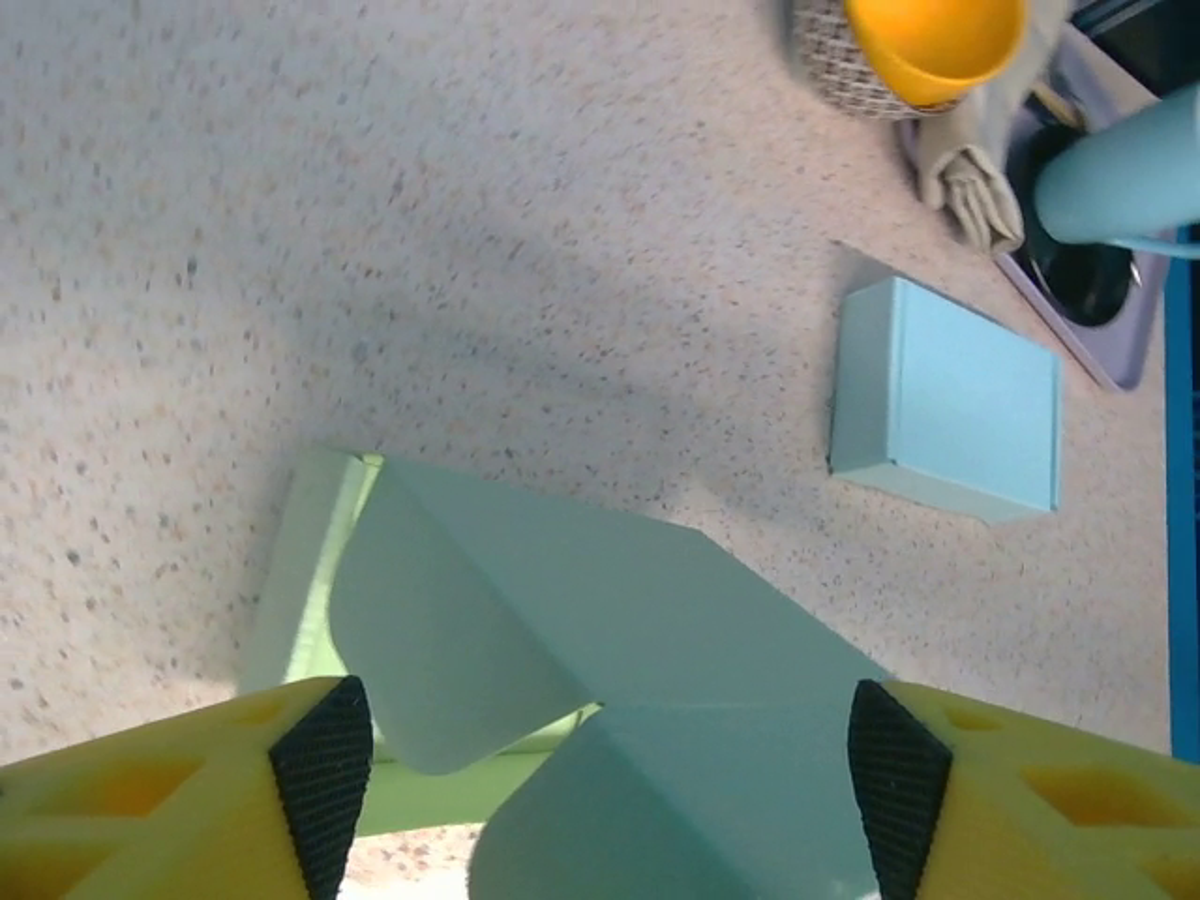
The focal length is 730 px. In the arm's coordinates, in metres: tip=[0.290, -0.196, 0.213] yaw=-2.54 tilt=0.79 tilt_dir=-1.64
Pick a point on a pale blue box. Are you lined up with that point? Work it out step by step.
Pale blue box: pixel (947, 402)
Where the gripper would land if it went straight down: (403, 635)
Offset right in the picture ≈ 0.312 m
Offset up in the picture ≈ 0.098 m
Picture right, in the arm's axes = (cos(yaw), sin(yaw)) = (cos(-2.54), sin(-2.54)) = (-0.824, -0.566)
Picture up, in the arm's axes = (-sin(yaw), cos(yaw)) = (0.566, -0.824)
Move = offset right * picture right + offset up * picture up = 0.312 * (-0.824, -0.566) + 0.098 * (0.566, -0.824) = (-0.202, -0.257) m
Goal = tip + move = (0.290, -0.196) + (-0.202, -0.257) = (0.088, -0.453) m
Length of the move = sqrt((-0.202)^2 + (-0.257)^2) = 0.327 m
Lined up (within 0.02 m)? 0.327 >= 0.02, so no
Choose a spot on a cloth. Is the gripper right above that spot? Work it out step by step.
Cloth: pixel (964, 141)
Where the gripper would land if it went straight down: (403, 635)
Offset right in the picture ≈ 0.312 m
Offset up in the picture ≈ 0.239 m
Picture right, in the arm's axes = (cos(yaw), sin(yaw)) = (cos(-2.54), sin(-2.54)) = (-0.824, -0.566)
Picture up, in the arm's axes = (-sin(yaw), cos(yaw)) = (0.566, -0.824)
Move = offset right * picture right + offset up * picture up = 0.312 * (-0.824, -0.566) + 0.239 * (0.566, -0.824) = (-0.122, -0.374) m
Goal = tip + move = (0.290, -0.196) + (-0.122, -0.374) = (0.168, -0.570) m
Length of the move = sqrt((-0.122)^2 + (-0.374)^2) = 0.393 m
Lined up (within 0.02 m)? 0.393 >= 0.02, so no
